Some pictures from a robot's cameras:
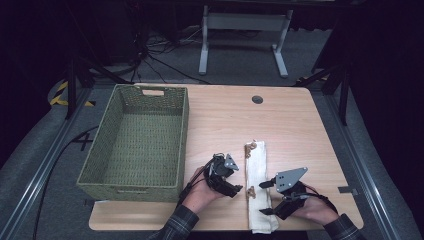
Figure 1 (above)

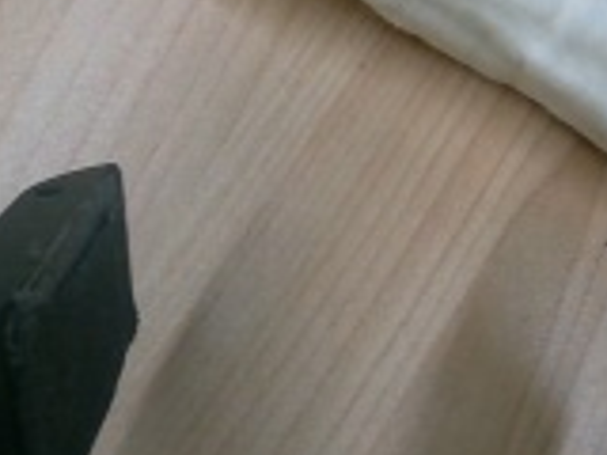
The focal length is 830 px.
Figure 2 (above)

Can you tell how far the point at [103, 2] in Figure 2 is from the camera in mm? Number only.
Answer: 138
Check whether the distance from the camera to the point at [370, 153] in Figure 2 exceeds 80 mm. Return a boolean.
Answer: true
